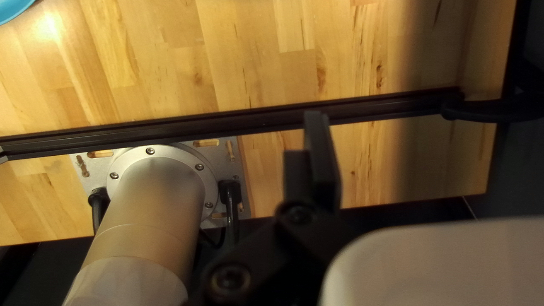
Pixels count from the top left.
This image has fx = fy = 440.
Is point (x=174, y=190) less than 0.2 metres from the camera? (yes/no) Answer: No.
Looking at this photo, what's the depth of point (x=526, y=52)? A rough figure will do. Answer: Depth: 0.53 metres.
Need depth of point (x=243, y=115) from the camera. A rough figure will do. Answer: 0.46 metres or so.
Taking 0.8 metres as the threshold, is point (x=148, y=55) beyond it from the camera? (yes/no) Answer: No.
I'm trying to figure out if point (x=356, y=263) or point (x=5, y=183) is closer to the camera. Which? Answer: I'd say point (x=356, y=263).
